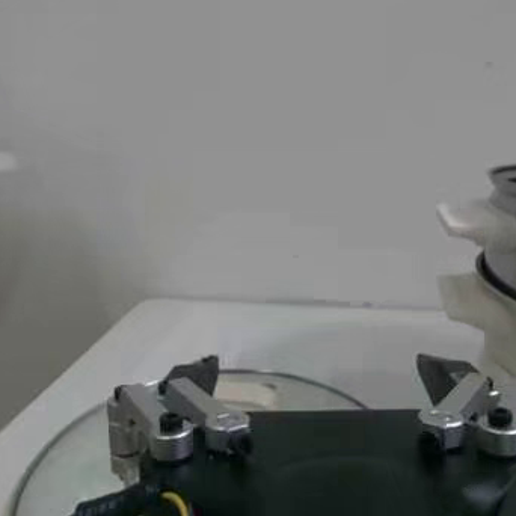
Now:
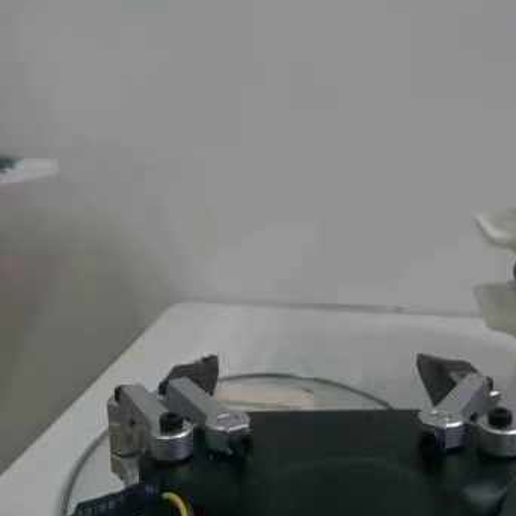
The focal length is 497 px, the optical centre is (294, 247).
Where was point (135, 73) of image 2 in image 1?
[97, 63]
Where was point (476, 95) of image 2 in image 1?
[442, 88]
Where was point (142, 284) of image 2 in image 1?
[108, 280]
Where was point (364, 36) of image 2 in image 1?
[331, 28]
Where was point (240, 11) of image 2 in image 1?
[205, 1]
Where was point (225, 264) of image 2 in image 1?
[193, 260]
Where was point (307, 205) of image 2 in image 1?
[275, 199]
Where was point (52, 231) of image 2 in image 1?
[13, 227]
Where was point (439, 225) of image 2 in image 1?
[408, 218]
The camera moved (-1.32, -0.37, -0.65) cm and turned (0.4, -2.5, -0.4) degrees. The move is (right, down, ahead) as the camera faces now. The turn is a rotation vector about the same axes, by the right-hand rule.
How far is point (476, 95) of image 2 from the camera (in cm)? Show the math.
In image 1: (442, 88)
Lens distortion: small
Corrected for the turn = (442, 88) rotated by (-0.4, 2.5, 0.4) degrees = (467, 91)
Shift in x = 467 − 476 = -9 px, too small to triangulate
Depth by eye ≈ 61.4 cm
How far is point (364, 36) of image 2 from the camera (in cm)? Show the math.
In image 1: (331, 28)
Lens distortion: small
Corrected for the turn = (331, 28) rotated by (-0.4, 2.5, 0.4) degrees = (354, 32)
Shift in x = 354 − 364 = -10 px
Pixels from centre = 354 − 294 = 60 px
Depth = (focal length × move right − pixels from centre × move ahead) / shift = (497 × (-1.32) − 60 × (-0.65)) / (-10) = (-656.04 − (-39)) / (-10) = -617.04 / (-10) = 61.7 cm
